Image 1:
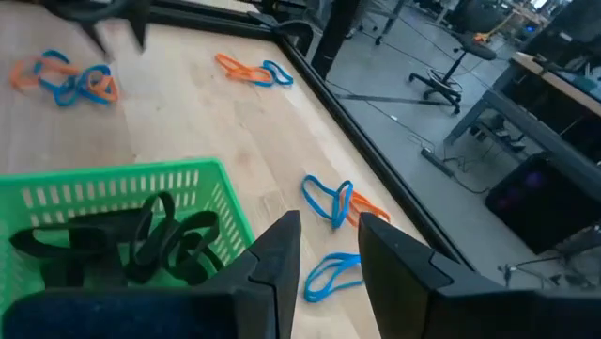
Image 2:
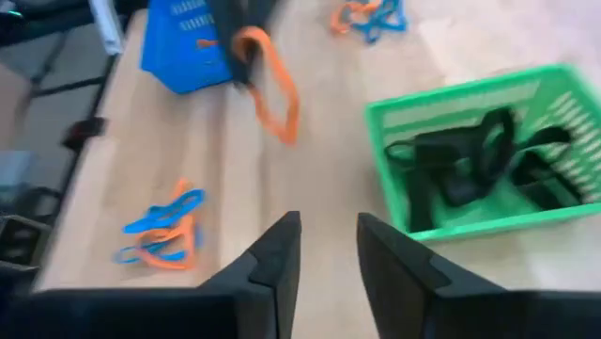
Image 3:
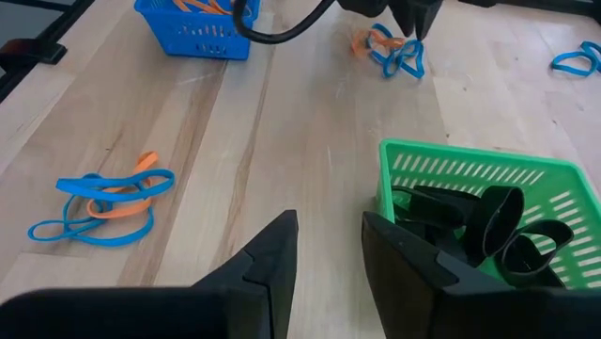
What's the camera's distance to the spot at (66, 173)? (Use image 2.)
It's roughly 0.352 m from the lens.
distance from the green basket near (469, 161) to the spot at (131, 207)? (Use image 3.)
Around 0.249 m, point to point.
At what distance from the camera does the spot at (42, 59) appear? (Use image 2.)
About 2.135 m.
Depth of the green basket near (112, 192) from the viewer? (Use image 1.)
It's about 0.230 m away.
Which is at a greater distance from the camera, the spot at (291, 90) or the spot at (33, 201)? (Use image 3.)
The spot at (291, 90) is farther.
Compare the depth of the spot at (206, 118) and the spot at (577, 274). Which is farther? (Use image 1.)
The spot at (577, 274) is more distant.
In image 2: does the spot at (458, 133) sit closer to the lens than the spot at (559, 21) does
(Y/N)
Y
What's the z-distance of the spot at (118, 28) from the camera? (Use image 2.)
Depth: 0.475 m.
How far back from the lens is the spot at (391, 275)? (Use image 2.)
Estimated at 0.075 m.
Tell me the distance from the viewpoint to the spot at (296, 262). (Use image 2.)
Approximately 0.086 m.
